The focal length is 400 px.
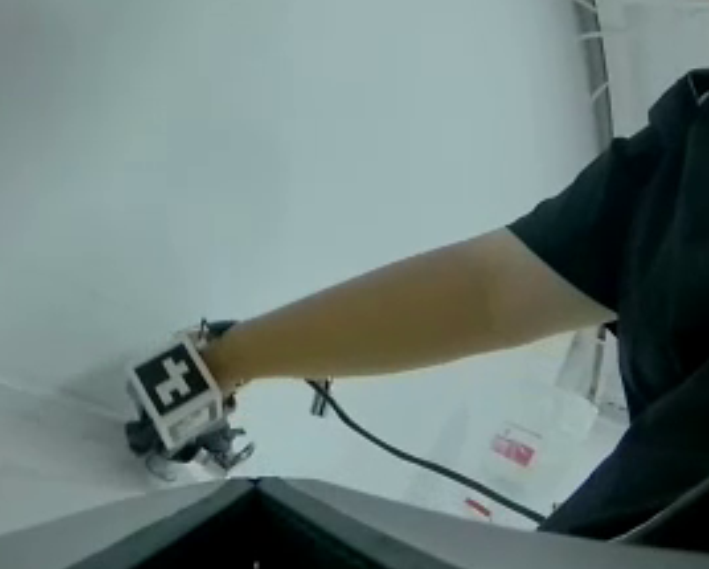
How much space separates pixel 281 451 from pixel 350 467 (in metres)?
0.273

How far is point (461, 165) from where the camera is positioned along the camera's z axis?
3.138 feet

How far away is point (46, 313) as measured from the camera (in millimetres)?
362

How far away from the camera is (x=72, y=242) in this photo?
37.0 centimetres

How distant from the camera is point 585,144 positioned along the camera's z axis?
187.0cm

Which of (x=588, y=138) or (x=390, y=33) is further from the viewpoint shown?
(x=588, y=138)

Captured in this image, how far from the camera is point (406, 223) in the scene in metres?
0.833

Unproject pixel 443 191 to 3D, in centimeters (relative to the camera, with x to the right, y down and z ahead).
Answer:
(20.5, -20.9, 91.6)

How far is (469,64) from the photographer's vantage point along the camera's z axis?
912mm

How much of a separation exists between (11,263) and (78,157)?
0.456 feet

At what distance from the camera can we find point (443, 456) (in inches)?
51.23

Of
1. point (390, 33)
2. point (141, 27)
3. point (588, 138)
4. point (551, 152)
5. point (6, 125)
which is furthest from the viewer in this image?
point (588, 138)

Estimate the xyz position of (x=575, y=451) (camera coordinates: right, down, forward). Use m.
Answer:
(0.667, 0.481, 1.114)

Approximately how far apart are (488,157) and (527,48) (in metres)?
0.458

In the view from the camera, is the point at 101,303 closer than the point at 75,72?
No

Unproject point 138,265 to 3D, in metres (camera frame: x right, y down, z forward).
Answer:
(-0.261, -0.023, 0.438)

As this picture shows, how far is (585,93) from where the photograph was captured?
1.761 metres

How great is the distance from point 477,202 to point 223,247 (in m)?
0.751

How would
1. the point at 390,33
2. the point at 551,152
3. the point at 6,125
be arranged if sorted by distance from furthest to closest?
the point at 551,152
the point at 390,33
the point at 6,125

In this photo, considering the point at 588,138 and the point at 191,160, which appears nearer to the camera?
the point at 191,160

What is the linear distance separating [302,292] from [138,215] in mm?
308

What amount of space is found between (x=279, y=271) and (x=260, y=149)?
0.189 metres

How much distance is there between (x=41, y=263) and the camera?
0.347 metres
